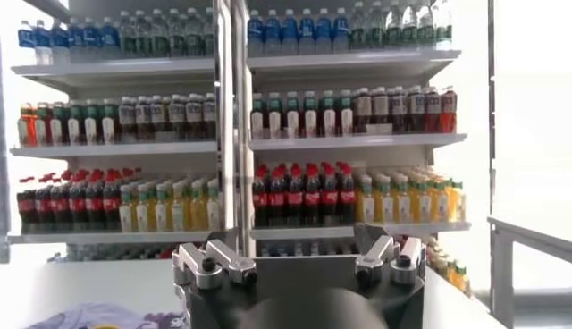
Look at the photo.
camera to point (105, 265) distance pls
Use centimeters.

around 65.0 centimeters

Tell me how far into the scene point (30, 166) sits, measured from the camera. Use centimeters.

around 180.7 centimeters

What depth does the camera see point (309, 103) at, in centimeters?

around 121.3 centimeters

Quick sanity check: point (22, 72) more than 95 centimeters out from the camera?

yes

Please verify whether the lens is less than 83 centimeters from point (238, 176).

no

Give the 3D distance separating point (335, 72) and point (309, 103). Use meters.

around 0.252 meters

